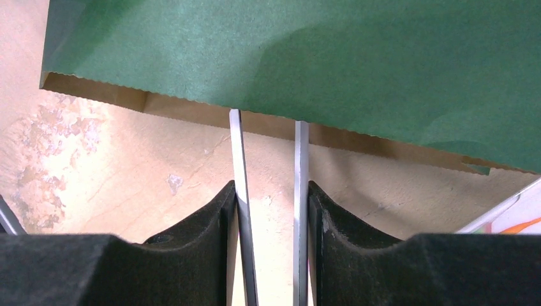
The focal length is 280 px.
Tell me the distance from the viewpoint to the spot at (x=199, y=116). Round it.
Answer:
Around 22 cm.
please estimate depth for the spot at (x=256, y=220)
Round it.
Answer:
Maybe 21 cm.
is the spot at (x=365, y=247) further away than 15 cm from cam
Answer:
nope
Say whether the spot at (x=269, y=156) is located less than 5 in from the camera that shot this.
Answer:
nope
